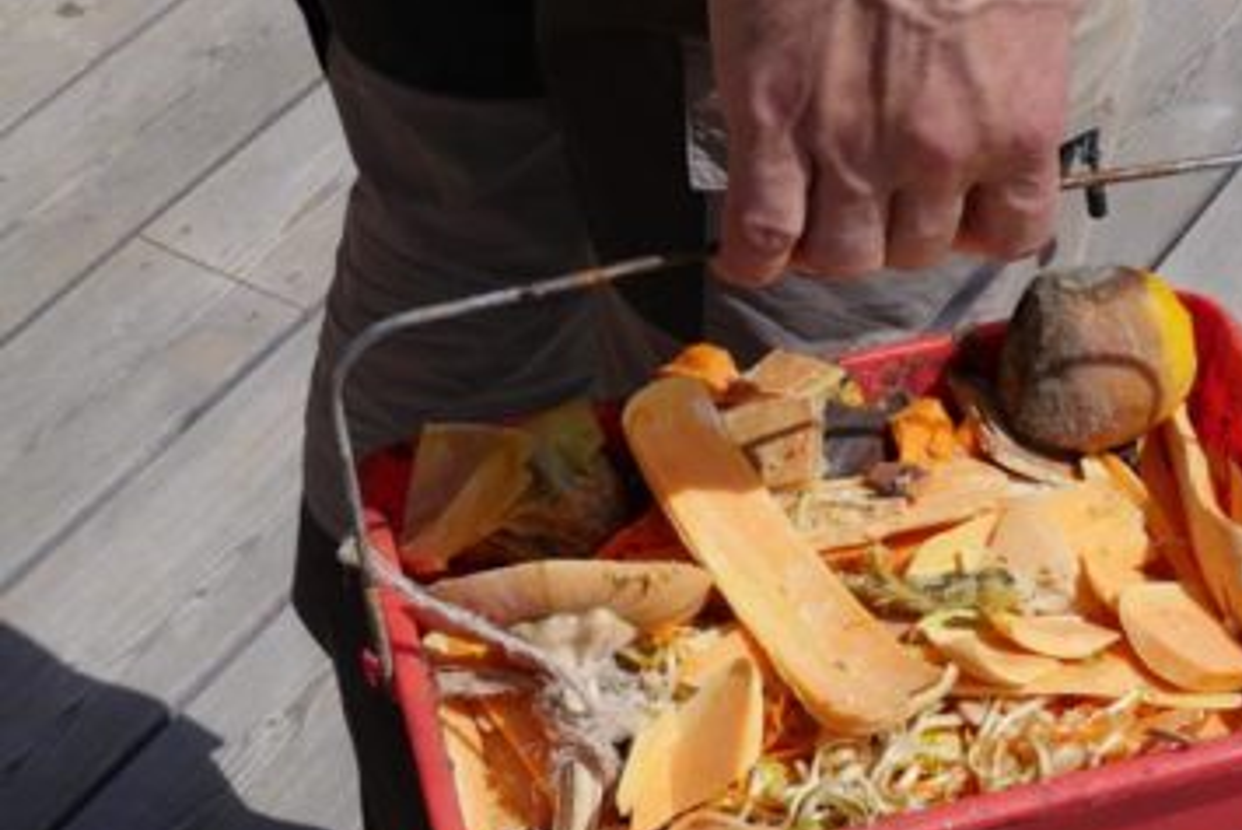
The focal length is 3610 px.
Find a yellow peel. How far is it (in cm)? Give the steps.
Location: (771, 569)
Edges: (638, 393), (890, 726)
Size in the image = sqrt((890 - 638)^2 + (726 - 393)^2) = 418 px
Actual size: about 9.1 cm
Distance from the camera = focal length * actual size / size in the image = 3610 * 9.1 / 418 = 78.6 cm
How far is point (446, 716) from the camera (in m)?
0.77
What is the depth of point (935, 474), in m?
0.82
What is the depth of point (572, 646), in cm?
77.3
